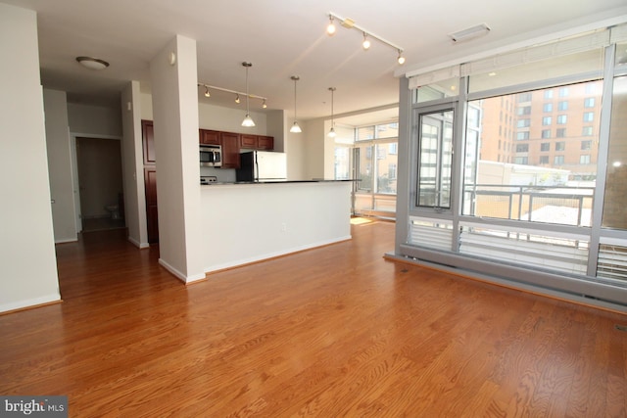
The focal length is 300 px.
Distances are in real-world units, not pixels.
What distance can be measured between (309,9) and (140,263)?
393cm

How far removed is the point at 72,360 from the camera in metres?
2.08

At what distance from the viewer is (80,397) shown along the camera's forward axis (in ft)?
5.68

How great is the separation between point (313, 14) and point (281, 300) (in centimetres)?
282

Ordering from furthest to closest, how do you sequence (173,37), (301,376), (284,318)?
1. (173,37)
2. (284,318)
3. (301,376)

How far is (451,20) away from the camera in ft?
9.68

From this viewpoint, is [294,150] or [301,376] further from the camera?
[294,150]

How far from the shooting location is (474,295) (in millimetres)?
3248

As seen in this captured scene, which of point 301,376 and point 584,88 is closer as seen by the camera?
point 301,376

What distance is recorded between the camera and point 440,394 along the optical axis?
5.86 ft

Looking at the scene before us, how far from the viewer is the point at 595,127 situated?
10.0 ft

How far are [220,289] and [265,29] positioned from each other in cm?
285

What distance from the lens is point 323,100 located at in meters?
6.14

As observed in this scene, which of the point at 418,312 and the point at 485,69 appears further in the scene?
the point at 485,69

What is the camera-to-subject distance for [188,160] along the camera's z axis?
11.2 feet

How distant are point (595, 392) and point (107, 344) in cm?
330

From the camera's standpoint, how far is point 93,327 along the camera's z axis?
254 cm

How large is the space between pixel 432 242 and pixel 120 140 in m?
7.67

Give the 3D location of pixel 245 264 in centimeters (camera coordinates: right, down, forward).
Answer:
(-97, 79, 427)

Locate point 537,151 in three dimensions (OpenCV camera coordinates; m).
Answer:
(2.70, -0.70, 3.62)

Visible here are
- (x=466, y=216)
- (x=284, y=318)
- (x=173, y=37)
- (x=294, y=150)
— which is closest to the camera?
(x=284, y=318)

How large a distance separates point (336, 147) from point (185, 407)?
7763 mm

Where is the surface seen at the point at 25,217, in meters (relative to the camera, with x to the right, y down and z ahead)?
(-2.73, 0.08, 2.84)
